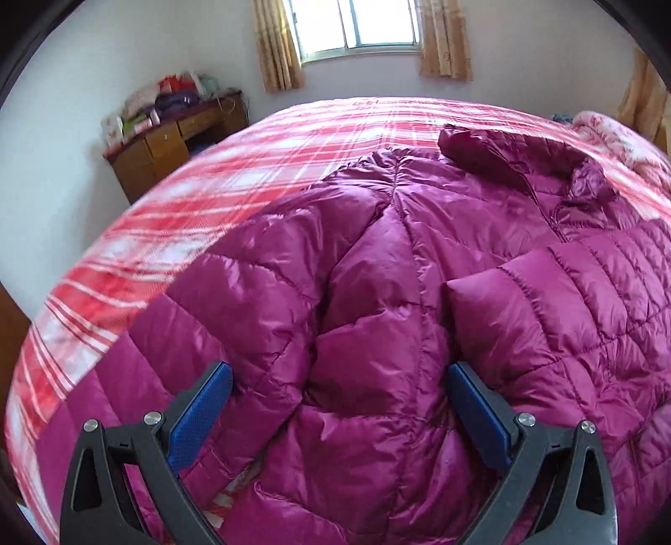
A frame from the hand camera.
the wooden desk at pixel (167, 146) vs the red-and-white plaid bedspread at pixel (293, 167) depth delta:
88.7 centimetres.
farther item, pixel (477, 325) vs pixel (343, 224):
Pixel (343, 224).
pixel (342, 390) depth value:
9.7 centimetres.
